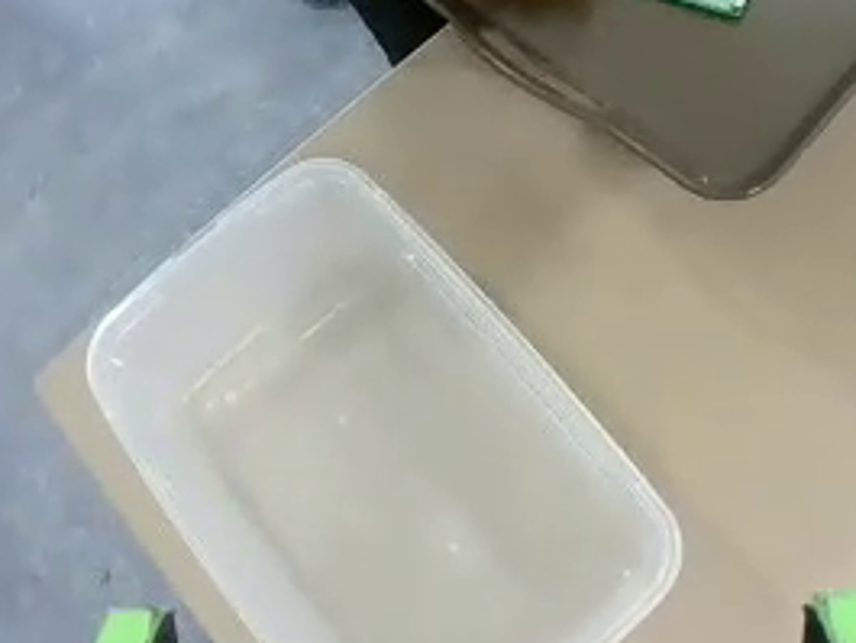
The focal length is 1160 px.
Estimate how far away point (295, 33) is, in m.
1.886
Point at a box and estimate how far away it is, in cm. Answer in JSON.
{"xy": [121, 366], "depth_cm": 67.3}
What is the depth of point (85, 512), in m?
1.630
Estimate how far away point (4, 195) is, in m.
1.840
